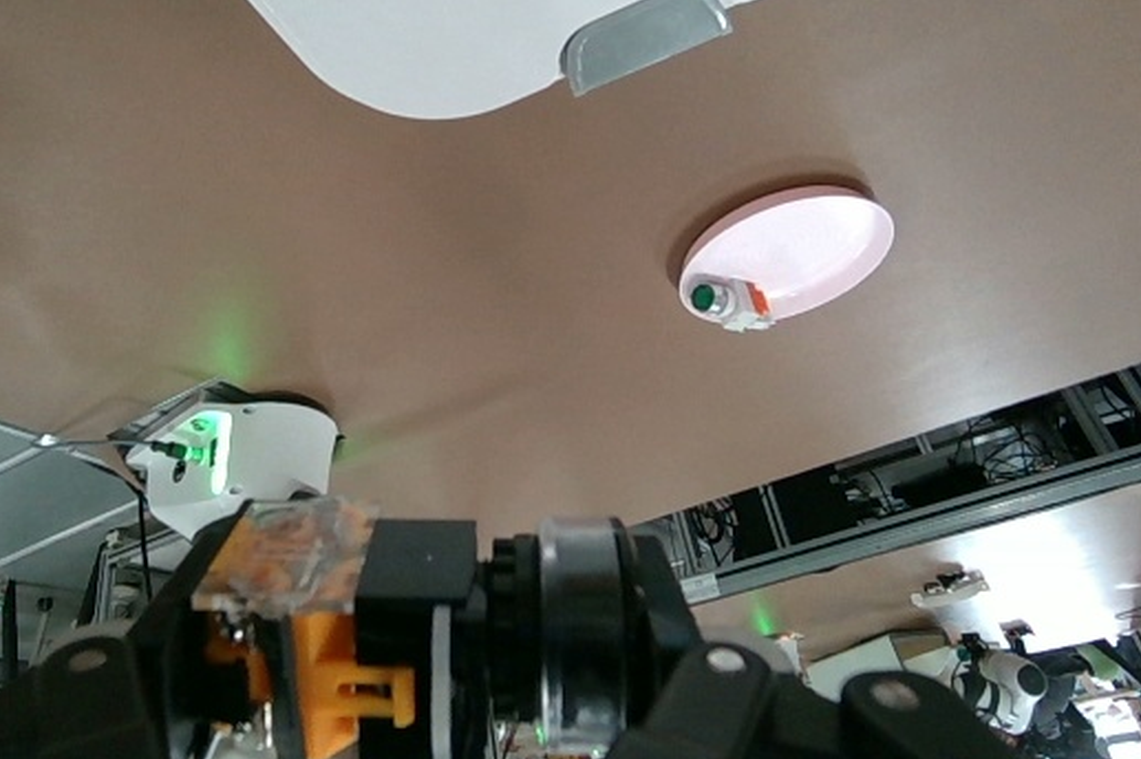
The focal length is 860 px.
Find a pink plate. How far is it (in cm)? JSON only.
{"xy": [808, 243], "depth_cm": 71.5}
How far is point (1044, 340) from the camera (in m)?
0.97
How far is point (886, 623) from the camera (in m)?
2.42
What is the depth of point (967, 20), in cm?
54.1
